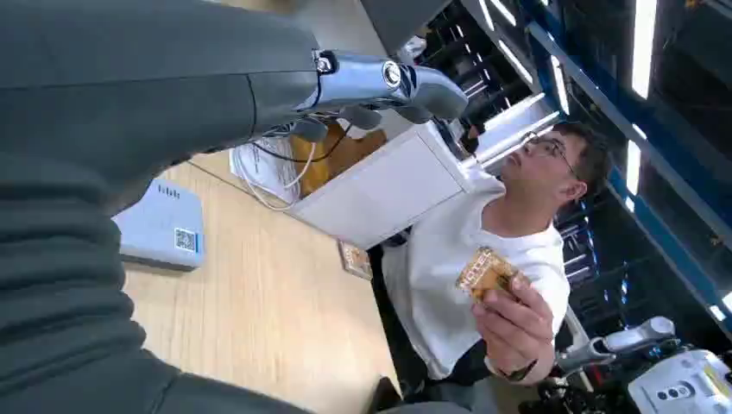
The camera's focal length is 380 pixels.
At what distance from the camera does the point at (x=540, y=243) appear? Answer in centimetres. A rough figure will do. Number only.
76
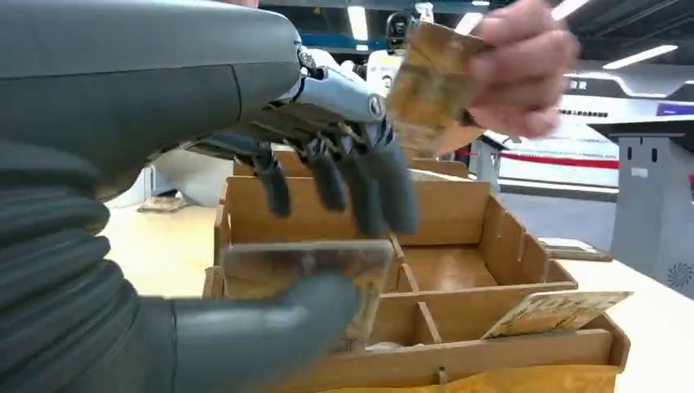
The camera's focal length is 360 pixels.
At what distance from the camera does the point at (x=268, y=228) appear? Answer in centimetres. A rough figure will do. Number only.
26
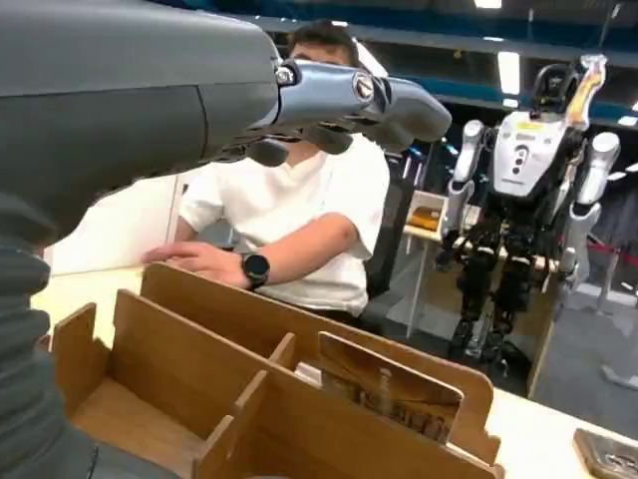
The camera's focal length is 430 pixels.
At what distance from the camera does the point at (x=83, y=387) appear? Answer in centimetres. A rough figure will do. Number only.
22
